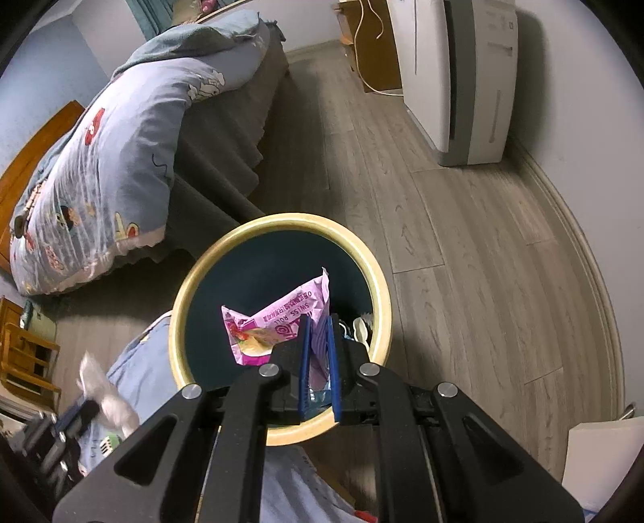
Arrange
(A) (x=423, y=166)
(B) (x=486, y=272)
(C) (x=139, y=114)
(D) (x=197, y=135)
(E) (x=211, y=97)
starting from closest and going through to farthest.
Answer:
(C) (x=139, y=114)
(D) (x=197, y=135)
(E) (x=211, y=97)
(B) (x=486, y=272)
(A) (x=423, y=166)

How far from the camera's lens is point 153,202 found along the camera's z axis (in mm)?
250

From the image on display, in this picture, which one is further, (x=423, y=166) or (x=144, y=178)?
(x=423, y=166)

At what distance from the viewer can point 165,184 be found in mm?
262

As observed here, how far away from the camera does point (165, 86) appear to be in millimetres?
223

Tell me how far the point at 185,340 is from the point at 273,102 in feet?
4.510

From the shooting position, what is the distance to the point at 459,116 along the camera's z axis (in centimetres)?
47.2

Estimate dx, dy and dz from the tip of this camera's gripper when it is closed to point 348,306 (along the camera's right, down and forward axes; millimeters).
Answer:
(50, 38, 293)

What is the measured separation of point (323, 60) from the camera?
151.7cm

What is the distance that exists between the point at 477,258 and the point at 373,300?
396 mm

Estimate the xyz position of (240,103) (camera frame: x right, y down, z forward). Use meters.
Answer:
(-0.211, -0.433, 0.547)

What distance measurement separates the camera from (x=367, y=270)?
23.5 cm

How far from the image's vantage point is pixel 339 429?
38.1cm

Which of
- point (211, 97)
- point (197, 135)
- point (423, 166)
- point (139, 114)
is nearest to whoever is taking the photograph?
point (139, 114)

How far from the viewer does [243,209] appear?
17.91 inches

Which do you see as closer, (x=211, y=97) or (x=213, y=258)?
(x=213, y=258)

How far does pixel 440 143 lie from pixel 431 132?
0.223ft

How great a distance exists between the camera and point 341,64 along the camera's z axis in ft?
4.467

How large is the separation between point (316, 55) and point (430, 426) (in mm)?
2610

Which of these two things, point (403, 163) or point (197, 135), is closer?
point (197, 135)

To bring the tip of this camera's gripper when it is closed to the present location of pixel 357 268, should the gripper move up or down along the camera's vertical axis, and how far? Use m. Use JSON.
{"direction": "up", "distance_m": 0.031}

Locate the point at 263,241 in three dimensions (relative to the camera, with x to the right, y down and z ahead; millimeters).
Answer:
(-73, -29, 318)

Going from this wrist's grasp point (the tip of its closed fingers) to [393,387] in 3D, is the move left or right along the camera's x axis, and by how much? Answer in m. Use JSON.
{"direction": "right", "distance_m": 0.023}

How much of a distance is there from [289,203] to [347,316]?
401mm

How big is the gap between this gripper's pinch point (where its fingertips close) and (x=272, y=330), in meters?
0.034

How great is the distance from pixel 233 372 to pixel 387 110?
104.0 centimetres

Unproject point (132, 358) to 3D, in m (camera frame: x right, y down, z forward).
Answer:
(-0.292, 0.149, 0.286)
